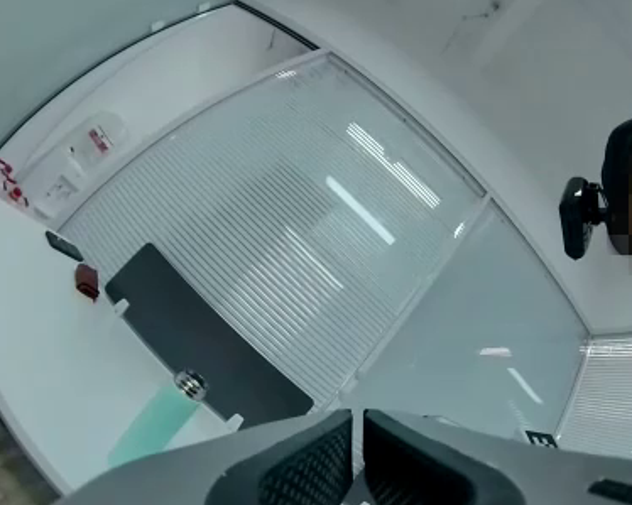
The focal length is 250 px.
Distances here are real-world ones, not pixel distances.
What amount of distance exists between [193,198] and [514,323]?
1.59 meters

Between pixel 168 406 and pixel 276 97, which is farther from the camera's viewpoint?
pixel 276 97

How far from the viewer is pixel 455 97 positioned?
1448 mm

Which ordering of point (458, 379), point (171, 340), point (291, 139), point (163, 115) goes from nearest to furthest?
1. point (171, 340)
2. point (458, 379)
3. point (291, 139)
4. point (163, 115)

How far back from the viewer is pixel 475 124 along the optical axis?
1400 millimetres

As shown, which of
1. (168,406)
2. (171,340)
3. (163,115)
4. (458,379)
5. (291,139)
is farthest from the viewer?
(163,115)

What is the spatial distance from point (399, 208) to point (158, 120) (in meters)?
1.39

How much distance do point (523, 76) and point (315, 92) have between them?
165.3cm

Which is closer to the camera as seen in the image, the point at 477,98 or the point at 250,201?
the point at 250,201

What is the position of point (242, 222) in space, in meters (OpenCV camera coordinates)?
(-0.281, -0.118, 0.985)

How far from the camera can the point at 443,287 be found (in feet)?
3.36

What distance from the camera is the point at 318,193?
1.07 metres

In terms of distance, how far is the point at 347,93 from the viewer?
1305 millimetres

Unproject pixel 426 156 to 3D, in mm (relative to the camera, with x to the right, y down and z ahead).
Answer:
(572, -530, 1258)

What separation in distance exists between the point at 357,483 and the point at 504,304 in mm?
1071

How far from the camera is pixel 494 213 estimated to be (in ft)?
4.00

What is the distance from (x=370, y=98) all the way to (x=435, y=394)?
5.028 feet

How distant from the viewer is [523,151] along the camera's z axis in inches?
55.33

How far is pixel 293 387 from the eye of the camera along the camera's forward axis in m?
0.80

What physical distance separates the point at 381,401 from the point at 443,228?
83.0cm

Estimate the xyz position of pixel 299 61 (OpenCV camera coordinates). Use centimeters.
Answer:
(-11.9, -107.4, 130.4)

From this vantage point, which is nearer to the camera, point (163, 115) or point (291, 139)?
point (291, 139)

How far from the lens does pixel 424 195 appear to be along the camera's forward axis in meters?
1.17
